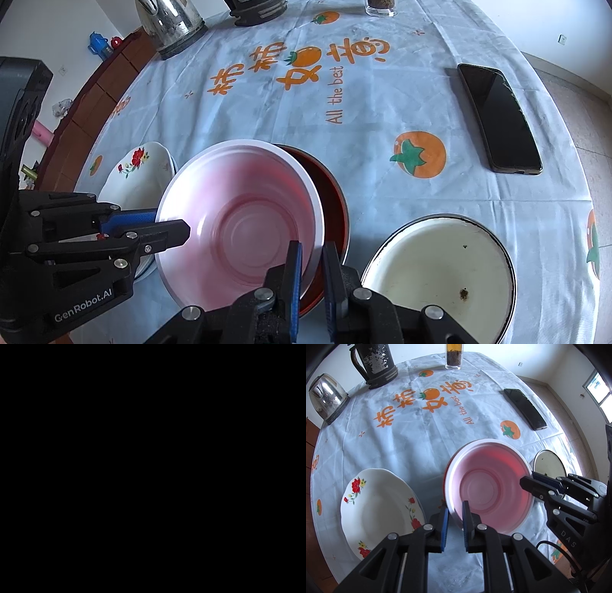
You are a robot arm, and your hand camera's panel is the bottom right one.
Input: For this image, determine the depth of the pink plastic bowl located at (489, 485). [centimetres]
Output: 17.0 centimetres
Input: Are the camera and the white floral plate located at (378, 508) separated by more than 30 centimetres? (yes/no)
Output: no
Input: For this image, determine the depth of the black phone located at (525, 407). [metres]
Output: 0.250 metres
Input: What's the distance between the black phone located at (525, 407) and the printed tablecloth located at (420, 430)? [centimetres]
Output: 29.0 centimetres
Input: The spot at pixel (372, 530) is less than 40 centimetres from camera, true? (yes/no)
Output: yes
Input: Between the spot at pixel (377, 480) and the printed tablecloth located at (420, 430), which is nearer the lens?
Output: the spot at pixel (377, 480)
